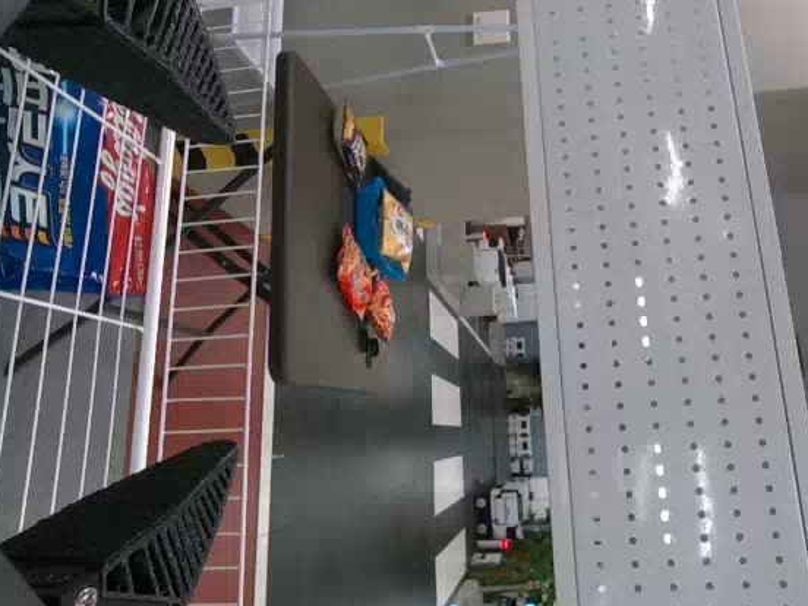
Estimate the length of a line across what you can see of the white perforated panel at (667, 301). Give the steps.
Real size ≈ 18.8 cm
Edge pixels: (539, 320), (785, 285)
Size in pixels = √((785 - 539)² + (320 - 285)²) = 248 px
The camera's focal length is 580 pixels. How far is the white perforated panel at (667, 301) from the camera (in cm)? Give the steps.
Depth = focal length · real size / size in pixels = 580 · 18.8 / 248 = 44.0 cm
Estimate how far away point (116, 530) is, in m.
0.112
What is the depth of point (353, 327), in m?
1.568
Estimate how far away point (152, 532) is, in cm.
11.3
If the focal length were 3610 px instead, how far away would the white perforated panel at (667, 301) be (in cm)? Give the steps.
Depth = focal length · real size / size in pixels = 3610 · 18.8 / 248 = 273.7 cm
